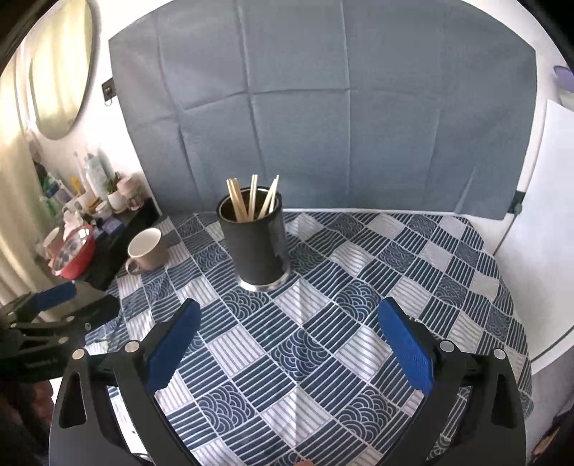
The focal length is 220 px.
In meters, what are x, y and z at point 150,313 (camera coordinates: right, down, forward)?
(-0.285, 0.159, 0.381)

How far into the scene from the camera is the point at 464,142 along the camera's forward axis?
0.37 meters

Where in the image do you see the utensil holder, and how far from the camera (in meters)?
(257, 247), 0.346 meters

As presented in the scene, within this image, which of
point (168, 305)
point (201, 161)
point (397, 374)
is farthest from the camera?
point (201, 161)

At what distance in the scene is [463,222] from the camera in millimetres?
490

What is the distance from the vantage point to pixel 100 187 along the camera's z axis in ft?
1.76

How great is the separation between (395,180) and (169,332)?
54.6cm

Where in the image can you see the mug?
[147,251]

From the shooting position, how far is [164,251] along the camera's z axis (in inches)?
18.81

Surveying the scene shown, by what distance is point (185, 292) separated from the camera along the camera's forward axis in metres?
0.42

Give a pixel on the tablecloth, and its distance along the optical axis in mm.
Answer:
[359, 287], 397 mm

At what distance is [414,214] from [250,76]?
20.74 inches

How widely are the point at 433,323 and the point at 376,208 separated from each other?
1.096 feet

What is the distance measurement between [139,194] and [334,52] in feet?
2.13

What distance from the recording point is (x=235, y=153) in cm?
49.0

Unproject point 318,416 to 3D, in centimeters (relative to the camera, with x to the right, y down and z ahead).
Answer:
(4.5, 25.5, 23.6)

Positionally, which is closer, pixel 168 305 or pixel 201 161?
pixel 168 305

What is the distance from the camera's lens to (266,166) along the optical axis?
50.8cm

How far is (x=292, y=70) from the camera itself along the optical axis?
34.3cm

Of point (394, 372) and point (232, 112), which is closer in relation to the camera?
point (394, 372)
